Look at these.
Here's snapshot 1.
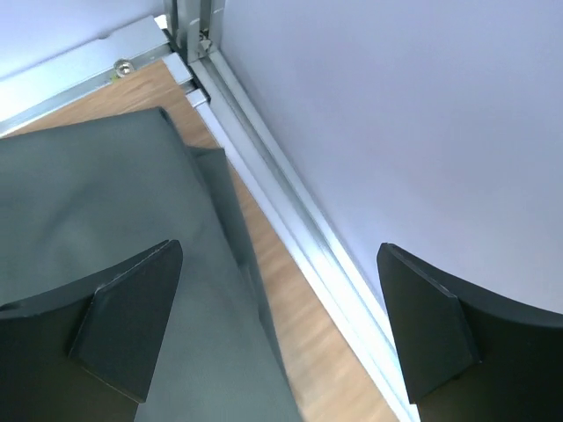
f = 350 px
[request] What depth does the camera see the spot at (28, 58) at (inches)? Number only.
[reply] 7.8
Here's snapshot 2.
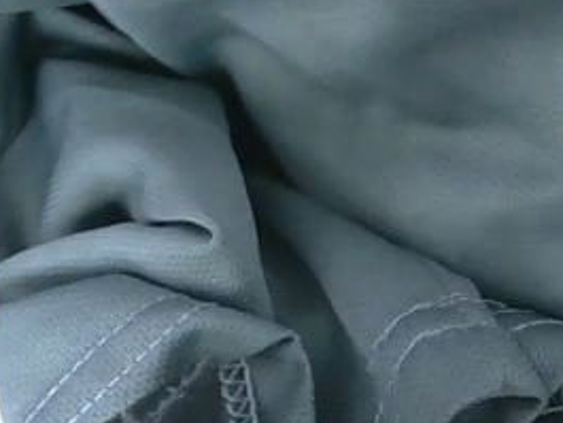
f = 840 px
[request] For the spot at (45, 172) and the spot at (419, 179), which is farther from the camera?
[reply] spot at (45, 172)
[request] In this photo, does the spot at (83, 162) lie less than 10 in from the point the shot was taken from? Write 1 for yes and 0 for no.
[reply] 1
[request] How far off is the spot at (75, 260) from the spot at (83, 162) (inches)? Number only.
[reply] 0.9
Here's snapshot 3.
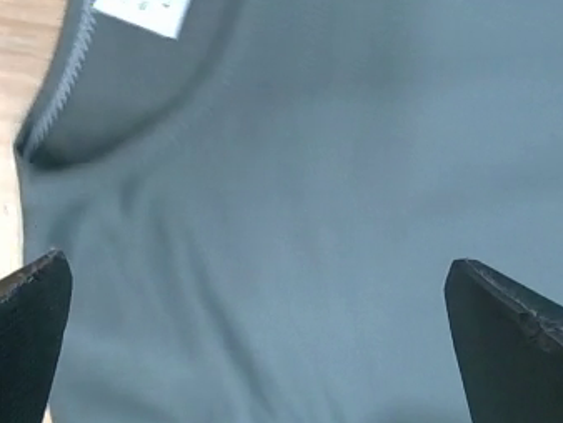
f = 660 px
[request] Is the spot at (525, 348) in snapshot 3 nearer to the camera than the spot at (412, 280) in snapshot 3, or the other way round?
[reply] spot at (525, 348) in snapshot 3
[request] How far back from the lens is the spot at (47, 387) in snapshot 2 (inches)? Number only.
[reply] 5.8
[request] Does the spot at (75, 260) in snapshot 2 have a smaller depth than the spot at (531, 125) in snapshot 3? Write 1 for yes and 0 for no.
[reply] 1
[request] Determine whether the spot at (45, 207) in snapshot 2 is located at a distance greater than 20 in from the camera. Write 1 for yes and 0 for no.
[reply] 0
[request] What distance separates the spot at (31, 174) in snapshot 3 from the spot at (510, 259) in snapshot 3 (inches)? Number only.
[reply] 7.8
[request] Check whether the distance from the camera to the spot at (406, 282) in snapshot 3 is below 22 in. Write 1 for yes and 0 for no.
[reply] 1
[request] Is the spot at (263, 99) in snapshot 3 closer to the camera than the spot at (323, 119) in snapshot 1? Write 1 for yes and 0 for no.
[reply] 0
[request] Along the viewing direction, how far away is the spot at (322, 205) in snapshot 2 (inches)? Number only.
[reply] 6.8
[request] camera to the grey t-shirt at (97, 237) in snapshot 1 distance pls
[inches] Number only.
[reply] 7.5
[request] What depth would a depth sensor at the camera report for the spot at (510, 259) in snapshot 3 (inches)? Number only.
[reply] 10.9
